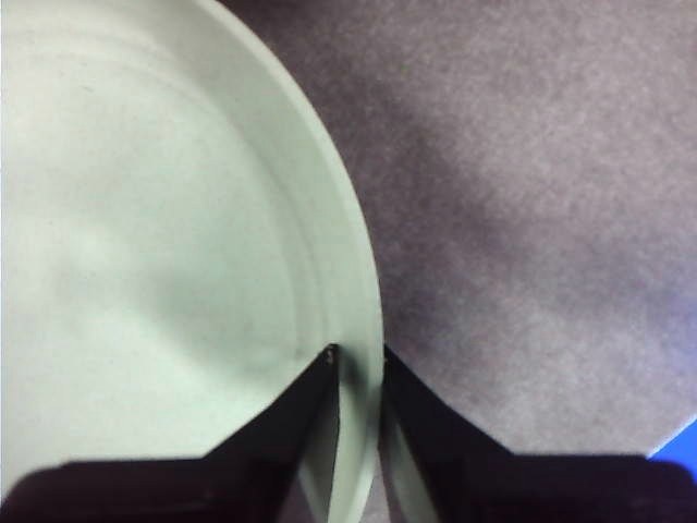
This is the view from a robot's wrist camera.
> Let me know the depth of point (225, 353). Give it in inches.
I'd estimate 5.6in.
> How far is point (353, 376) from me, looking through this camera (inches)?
About 4.6in from the camera.
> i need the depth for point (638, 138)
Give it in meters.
Around 0.126m.
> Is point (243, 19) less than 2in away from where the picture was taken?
no
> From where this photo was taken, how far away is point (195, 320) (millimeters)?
About 141mm from the camera.
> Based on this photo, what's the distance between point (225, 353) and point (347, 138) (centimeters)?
Somewhere around 6.9cm.
